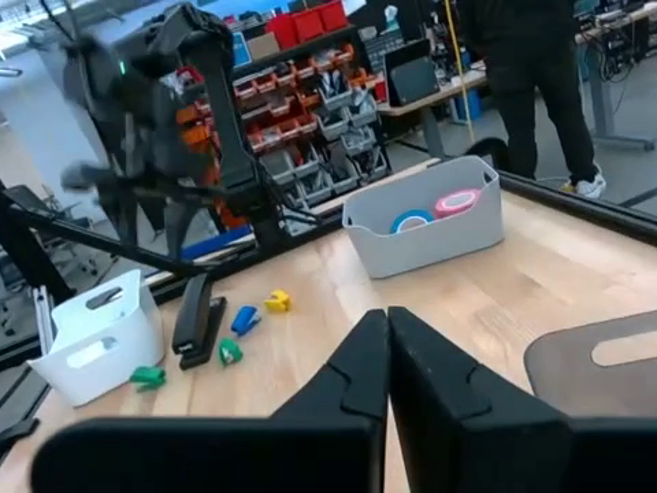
- extra camera distance the surface at x=572, y=170 compared to the surface at x=427, y=447: 227 cm
- the surface at x=225, y=80 to the surface at x=330, y=348 depth separation: 25 cm
- closest between the surface at x=478, y=210 and the surface at x=557, y=180: the surface at x=478, y=210
- dist the surface at x=478, y=210 to the surface at x=225, y=80: 46 cm
